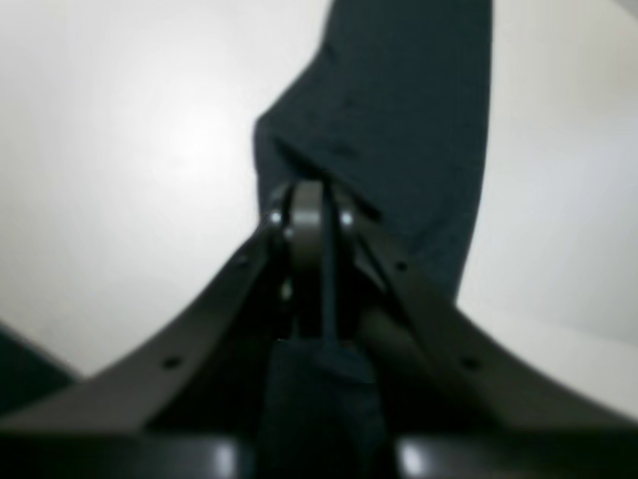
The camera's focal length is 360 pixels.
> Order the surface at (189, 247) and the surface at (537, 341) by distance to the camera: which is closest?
surface at (189, 247)
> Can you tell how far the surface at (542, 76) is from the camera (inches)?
10.8
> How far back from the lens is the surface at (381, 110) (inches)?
9.0
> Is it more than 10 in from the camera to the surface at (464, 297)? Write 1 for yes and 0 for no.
0
